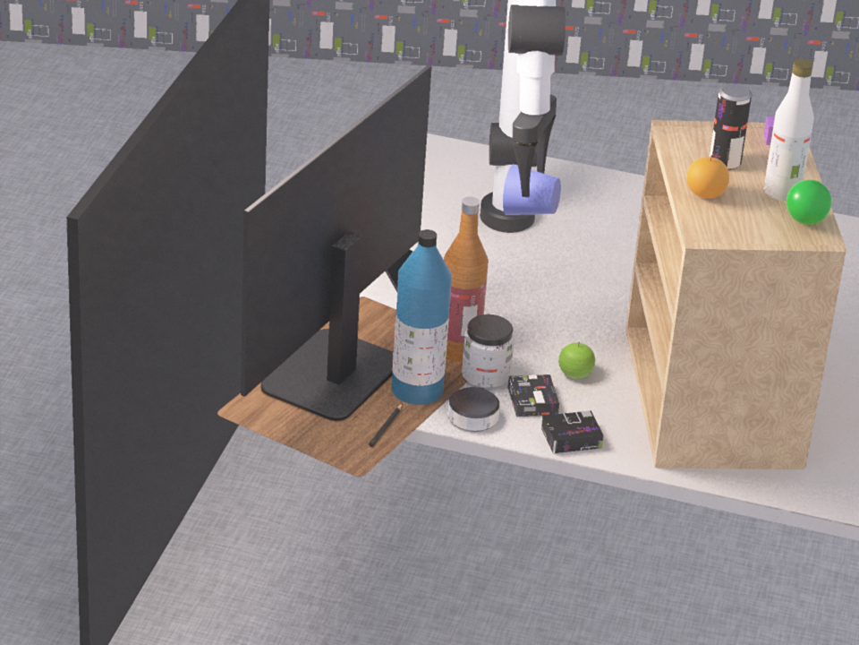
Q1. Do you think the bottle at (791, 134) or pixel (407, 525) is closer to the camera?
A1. bottle at (791, 134)

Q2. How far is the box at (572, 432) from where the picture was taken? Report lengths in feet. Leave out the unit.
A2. 13.0

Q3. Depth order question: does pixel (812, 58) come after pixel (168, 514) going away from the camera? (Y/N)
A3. Y

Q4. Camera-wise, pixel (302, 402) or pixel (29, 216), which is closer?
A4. pixel (302, 402)

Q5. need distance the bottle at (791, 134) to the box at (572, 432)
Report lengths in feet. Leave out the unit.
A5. 2.0

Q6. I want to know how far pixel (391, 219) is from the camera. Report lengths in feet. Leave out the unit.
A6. 13.5

